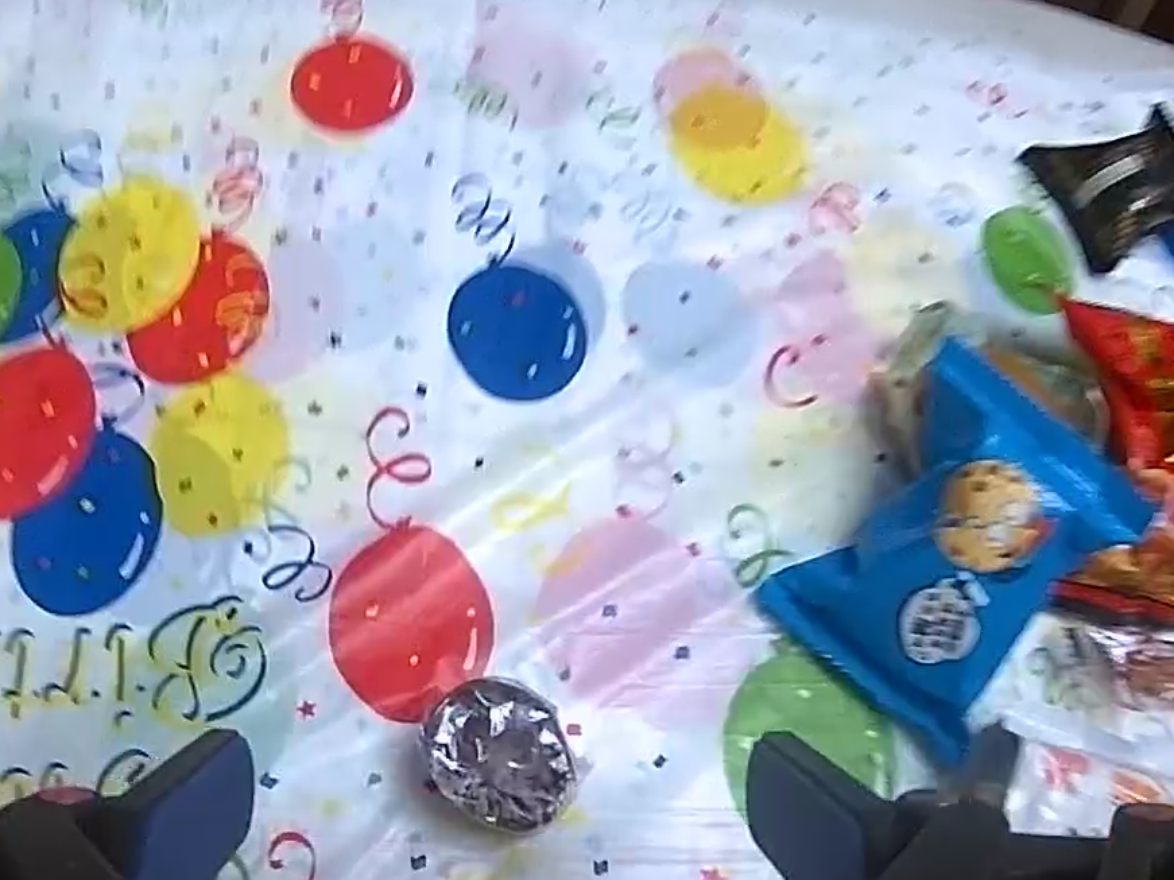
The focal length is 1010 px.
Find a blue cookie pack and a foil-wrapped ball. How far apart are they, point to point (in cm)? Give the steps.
Blue cookie pack: pixel (957, 559), depth ≈ 21.5 cm
Foil-wrapped ball: pixel (500, 760), depth ≈ 21.3 cm
Offset across the image ≈ 11.3 cm
Depth offset = 21.5 - 21.3 = 0.2 cm
Total distance = sqrt(offset across the image^2 + depth offset^2) = sqrt(11.3^2 + 0.2^2) = 11.3 cm
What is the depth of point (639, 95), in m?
0.32
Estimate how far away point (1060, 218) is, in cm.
31.2
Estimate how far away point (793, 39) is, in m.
0.34
